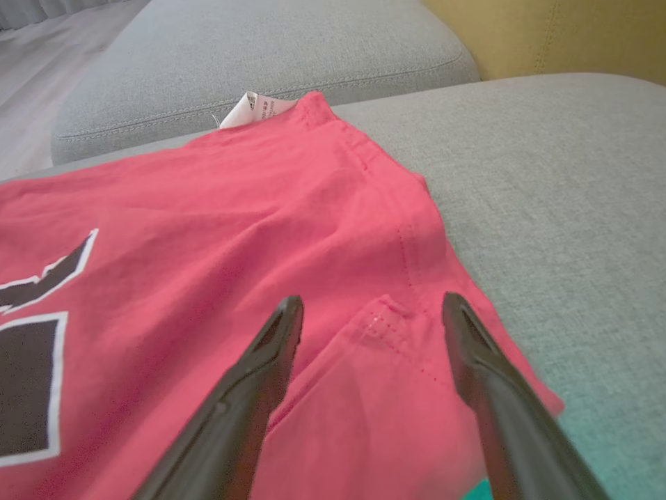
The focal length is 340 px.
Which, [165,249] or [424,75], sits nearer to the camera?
[165,249]

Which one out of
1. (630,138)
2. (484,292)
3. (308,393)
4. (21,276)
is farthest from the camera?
(630,138)

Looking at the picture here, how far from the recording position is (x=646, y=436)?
88 millimetres

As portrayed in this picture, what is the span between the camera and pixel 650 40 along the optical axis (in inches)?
13.87

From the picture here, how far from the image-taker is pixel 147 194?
202 mm

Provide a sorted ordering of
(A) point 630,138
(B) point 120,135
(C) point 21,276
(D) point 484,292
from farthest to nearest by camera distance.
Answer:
1. (B) point 120,135
2. (A) point 630,138
3. (C) point 21,276
4. (D) point 484,292

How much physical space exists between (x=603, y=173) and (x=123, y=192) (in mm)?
267

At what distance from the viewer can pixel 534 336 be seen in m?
0.115

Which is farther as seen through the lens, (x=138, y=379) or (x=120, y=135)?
(x=120, y=135)

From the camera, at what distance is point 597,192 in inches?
6.43

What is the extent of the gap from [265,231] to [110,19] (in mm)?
3087

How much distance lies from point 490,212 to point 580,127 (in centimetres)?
11.8

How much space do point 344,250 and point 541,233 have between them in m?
0.091

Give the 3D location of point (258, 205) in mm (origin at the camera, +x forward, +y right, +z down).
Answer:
(180, -37, -22)

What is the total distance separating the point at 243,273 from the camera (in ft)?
0.453

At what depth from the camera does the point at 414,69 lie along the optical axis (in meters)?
0.423

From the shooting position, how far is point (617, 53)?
0.362m

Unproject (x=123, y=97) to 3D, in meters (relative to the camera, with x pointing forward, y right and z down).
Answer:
(0.431, -0.242, -0.177)

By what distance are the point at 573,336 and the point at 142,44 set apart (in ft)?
2.021

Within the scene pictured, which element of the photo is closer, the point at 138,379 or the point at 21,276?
the point at 138,379

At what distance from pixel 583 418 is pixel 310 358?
89mm

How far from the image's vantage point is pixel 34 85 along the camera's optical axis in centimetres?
171.9

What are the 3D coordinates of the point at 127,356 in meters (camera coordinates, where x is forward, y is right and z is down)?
(0.113, -0.066, 0.034)
